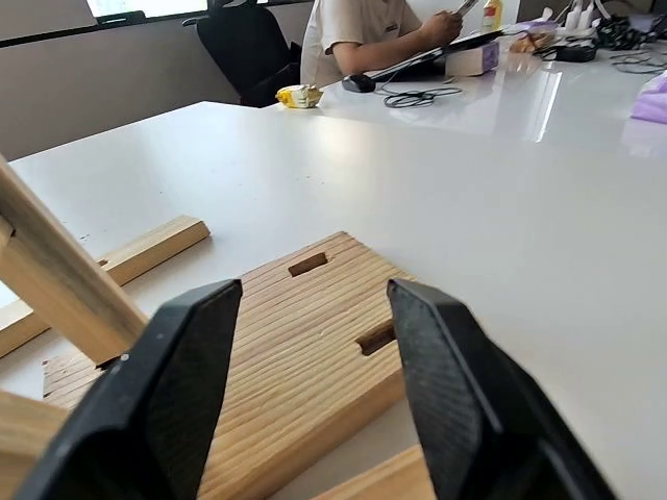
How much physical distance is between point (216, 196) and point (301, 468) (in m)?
0.330

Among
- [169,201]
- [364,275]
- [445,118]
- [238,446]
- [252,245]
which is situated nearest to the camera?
[238,446]

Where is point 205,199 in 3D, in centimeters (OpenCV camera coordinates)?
(-14.6, -8.3, 38.2)

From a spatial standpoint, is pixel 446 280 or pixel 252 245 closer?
pixel 446 280

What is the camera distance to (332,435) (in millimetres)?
137

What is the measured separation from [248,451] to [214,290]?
7.9 cm

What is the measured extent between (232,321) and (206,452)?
1.35 inches

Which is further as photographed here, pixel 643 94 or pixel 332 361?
pixel 643 94

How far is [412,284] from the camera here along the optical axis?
90 millimetres

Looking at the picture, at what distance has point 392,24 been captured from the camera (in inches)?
39.75

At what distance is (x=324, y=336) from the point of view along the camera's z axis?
16.8 cm

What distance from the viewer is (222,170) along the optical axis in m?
0.451

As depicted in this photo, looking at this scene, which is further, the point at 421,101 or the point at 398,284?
the point at 421,101

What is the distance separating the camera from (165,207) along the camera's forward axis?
1.244ft

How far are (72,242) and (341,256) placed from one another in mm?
147

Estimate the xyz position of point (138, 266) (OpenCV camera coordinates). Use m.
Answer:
(-0.166, -0.002, 0.278)

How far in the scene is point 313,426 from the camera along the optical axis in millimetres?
132

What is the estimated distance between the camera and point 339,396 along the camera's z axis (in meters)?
0.141

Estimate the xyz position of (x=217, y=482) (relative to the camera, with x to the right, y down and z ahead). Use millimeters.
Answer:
(-41, 81, 119)

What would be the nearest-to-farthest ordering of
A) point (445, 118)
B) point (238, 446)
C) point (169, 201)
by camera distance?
point (238, 446)
point (169, 201)
point (445, 118)

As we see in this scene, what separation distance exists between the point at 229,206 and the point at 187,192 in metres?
0.084

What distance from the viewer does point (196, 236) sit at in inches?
12.16
